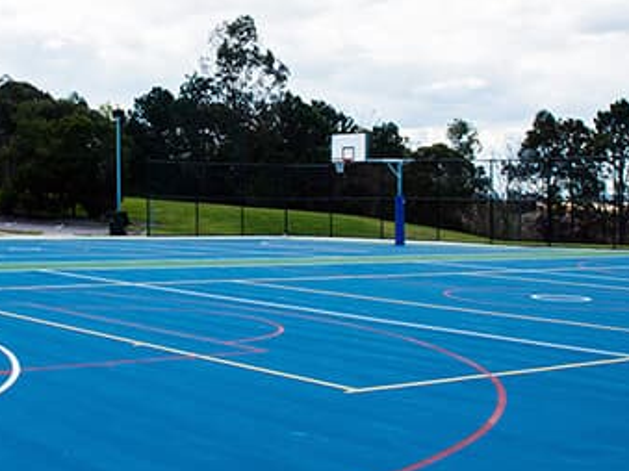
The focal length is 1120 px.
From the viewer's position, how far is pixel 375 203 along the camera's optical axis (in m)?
50.0

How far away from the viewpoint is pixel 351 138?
37.7 m

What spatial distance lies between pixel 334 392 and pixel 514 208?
108 feet

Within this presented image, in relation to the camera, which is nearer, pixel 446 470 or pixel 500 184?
pixel 446 470

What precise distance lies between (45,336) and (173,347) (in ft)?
5.10

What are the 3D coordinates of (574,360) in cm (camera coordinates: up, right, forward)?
(-125, 255, 1175)

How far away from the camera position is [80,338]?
1212 cm

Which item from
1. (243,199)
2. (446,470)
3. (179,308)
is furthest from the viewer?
(243,199)

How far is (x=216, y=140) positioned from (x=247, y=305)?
53.6 meters

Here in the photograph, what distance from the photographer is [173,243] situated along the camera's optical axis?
3525 cm

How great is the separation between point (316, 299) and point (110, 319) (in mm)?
4278

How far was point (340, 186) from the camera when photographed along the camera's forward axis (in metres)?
47.3

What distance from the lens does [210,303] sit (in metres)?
16.6

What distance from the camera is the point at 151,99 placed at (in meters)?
72.7

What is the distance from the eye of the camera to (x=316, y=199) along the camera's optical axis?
4551cm

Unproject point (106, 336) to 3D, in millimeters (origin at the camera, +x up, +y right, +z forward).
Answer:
(-1139, -2328, 12377)

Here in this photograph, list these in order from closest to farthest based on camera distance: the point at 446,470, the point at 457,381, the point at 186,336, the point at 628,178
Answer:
the point at 446,470
the point at 457,381
the point at 186,336
the point at 628,178

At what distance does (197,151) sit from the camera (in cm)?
6949

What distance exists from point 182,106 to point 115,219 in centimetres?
3031

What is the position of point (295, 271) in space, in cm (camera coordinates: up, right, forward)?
(-76, -42, 2364)

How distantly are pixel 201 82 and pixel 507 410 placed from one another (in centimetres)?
6432

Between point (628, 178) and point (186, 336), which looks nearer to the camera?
point (186, 336)

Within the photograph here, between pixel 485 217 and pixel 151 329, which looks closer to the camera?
pixel 151 329
